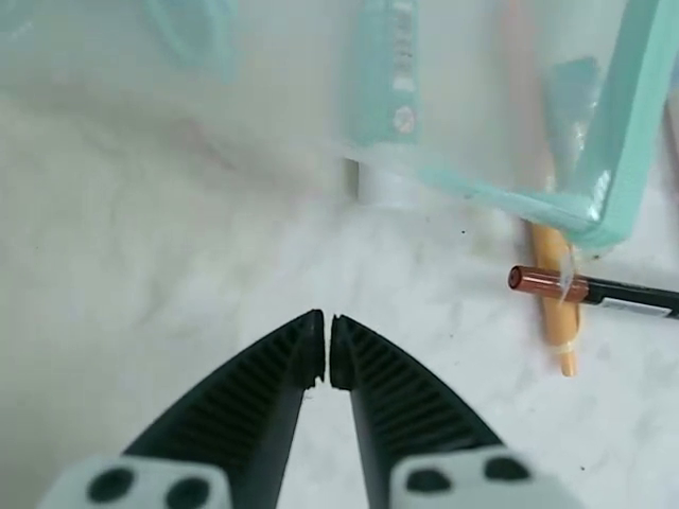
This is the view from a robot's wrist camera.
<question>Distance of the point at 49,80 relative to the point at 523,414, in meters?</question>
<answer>0.205 m.</answer>
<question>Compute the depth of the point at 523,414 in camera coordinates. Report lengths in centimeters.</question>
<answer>18.5 cm.</answer>
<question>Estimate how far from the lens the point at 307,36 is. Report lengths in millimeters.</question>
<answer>162 mm.</answer>
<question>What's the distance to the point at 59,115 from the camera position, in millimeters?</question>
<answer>157 mm.</answer>
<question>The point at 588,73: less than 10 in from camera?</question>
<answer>Yes.</answer>
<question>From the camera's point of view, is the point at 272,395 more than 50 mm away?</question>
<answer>Yes.</answer>
